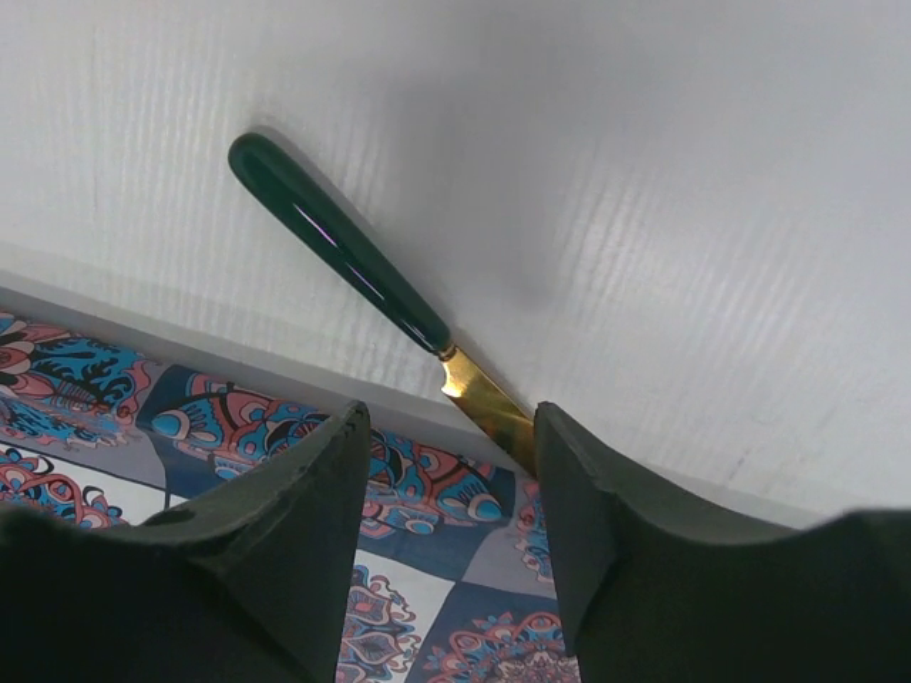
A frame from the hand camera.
Suppose the arm on whichever side of the frame is closer handles the dark green handle. Is that the right-side arm? No.
Bucketing x into two bins where bin 0 is the left half, which does the dark green handle fall in, column 0 or column 1? Column 0.
